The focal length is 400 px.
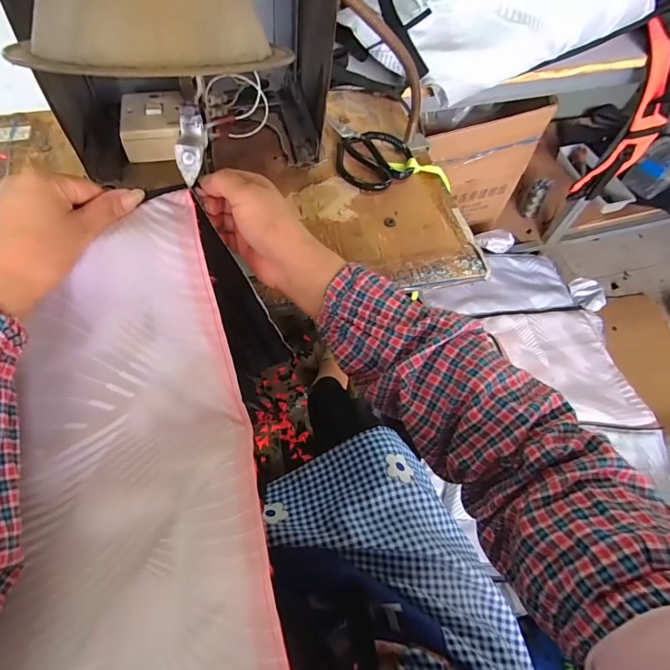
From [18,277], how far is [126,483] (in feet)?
0.51

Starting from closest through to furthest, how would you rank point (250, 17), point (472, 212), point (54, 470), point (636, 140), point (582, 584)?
point (582, 584)
point (54, 470)
point (250, 17)
point (636, 140)
point (472, 212)

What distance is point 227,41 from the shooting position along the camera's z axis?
0.29m

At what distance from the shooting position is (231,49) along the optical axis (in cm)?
29.3

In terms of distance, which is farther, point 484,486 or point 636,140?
point 636,140

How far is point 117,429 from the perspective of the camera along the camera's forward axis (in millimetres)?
283

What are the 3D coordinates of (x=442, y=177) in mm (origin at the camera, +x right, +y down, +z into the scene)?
(143, -214, 565)

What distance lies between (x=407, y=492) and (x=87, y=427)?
1.168 ft

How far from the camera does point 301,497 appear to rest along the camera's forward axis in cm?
49.0

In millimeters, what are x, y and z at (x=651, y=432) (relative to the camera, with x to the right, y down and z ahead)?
(721, 225, 982)

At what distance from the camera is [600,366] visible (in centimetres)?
107.6

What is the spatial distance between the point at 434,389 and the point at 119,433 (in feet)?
0.76

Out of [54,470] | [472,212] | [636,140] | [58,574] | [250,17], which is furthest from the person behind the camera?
[472,212]

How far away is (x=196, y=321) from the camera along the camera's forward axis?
30.6 centimetres

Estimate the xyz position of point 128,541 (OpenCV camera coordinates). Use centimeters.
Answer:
(-13.2, 13.1, 24.6)

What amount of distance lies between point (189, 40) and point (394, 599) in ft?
1.75

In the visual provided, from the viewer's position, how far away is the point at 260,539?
0.735 feet

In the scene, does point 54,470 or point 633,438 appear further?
point 633,438

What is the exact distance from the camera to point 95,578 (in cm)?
23.7

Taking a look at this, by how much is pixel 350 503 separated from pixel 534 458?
26.5 centimetres

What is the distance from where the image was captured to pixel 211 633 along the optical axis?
190 millimetres

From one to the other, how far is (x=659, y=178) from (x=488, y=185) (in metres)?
0.73
